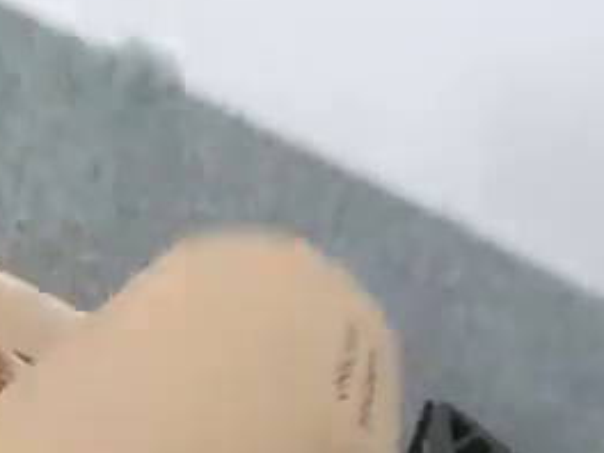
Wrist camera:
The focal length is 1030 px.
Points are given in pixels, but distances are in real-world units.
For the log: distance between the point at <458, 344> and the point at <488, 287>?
Roughly 3.6 cm in a straight line.
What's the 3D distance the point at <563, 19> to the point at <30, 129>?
Roughly 23.2 cm in a straight line.
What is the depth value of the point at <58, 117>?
Roughly 46.5 cm from the viewpoint.
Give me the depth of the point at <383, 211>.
Estimated at 48.5 cm.
